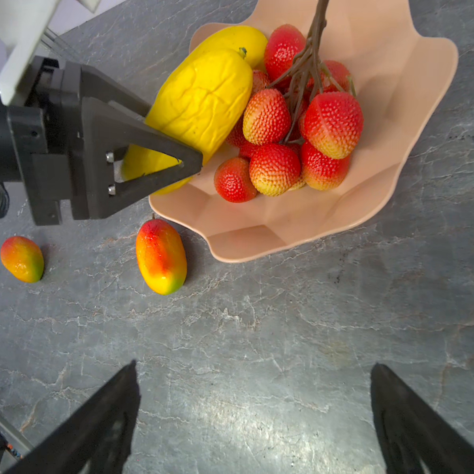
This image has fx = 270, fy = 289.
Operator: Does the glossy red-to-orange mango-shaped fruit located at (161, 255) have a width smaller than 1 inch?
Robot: No
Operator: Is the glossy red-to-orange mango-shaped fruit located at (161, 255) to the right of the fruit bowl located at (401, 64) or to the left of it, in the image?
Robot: Left
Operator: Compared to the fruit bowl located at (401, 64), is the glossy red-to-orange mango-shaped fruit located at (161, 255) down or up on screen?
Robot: Down
